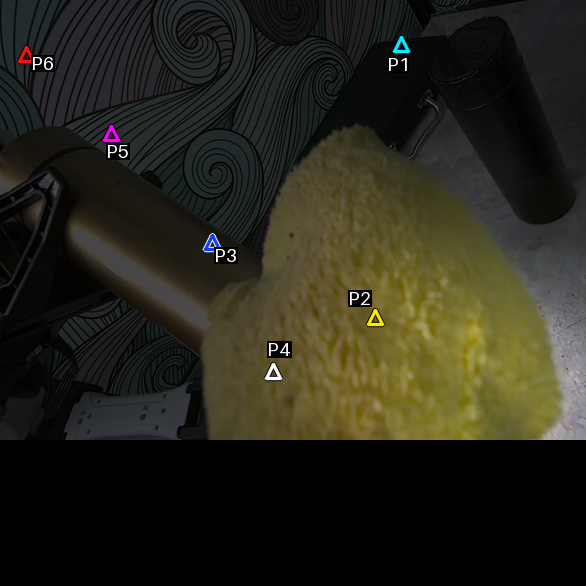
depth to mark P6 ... 52.0 cm
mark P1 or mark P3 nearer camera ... mark P3
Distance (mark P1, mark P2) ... 71.2 cm
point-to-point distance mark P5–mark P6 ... 13.7 cm
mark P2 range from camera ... 5.1 cm
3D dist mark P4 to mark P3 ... 15.3 cm
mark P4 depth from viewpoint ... 5.3 cm
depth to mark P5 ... 59.6 cm
